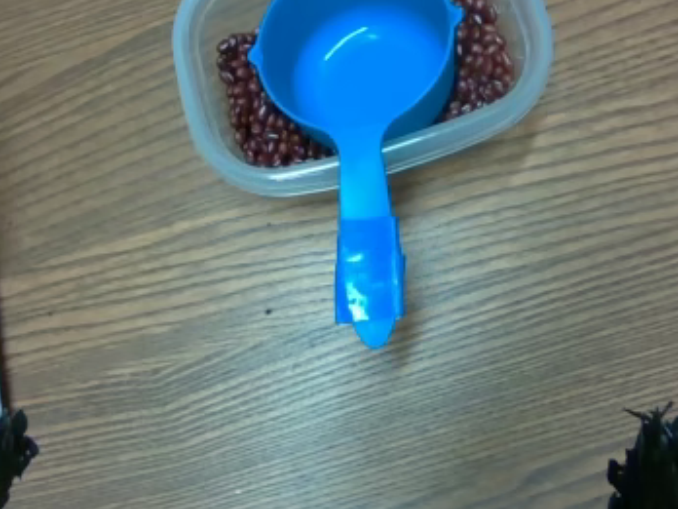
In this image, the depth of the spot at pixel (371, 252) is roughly 24 centimeters.
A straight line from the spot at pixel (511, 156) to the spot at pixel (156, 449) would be 24 centimeters long.
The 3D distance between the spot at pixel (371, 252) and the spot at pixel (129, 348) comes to 16 centimeters.
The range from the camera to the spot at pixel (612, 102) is 32 centimeters.
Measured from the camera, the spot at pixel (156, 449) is 32 centimeters away.
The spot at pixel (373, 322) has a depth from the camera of 24 centimeters.
